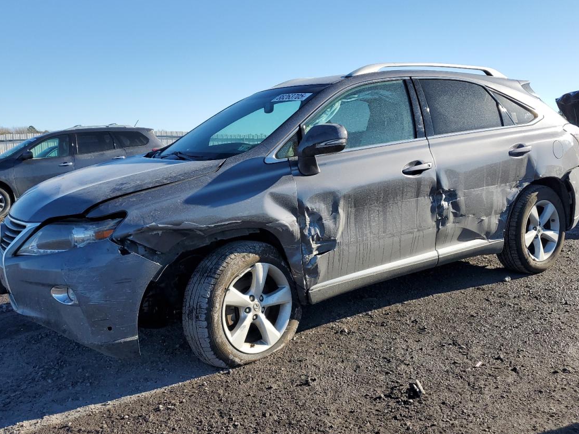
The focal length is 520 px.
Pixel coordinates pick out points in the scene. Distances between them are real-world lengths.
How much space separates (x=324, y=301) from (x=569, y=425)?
7.20ft

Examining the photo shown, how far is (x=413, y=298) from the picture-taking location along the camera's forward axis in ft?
14.4

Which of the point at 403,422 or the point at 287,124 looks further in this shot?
the point at 287,124

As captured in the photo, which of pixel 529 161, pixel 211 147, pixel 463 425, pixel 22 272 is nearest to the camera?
pixel 463 425

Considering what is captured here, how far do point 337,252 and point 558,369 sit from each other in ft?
4.98

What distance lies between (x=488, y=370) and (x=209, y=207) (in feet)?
6.36

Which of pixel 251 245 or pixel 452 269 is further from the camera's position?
pixel 452 269

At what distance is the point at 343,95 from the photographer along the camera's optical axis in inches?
148

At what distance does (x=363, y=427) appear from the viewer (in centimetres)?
255

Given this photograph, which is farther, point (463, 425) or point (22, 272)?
point (22, 272)

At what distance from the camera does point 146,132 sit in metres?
11.1

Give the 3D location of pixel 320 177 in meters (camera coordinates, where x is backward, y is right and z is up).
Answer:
(-3.41, 0.20, 0.26)

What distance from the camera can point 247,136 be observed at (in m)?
3.65

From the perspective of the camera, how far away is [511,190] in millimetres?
4416

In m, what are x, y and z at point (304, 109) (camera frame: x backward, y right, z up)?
(-3.59, 0.11, 0.75)

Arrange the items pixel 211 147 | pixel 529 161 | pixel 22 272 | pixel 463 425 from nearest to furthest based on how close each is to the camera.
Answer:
pixel 463 425 < pixel 22 272 < pixel 211 147 < pixel 529 161

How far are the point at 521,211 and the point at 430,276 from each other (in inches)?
40.8

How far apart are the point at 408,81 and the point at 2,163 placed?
8959mm

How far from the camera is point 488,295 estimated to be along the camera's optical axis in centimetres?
437

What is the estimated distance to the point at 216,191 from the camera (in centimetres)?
312

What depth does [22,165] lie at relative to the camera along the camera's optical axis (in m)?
10.3

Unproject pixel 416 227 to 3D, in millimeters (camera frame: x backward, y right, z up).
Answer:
(-3849, 956, -78)

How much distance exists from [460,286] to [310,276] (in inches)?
73.9
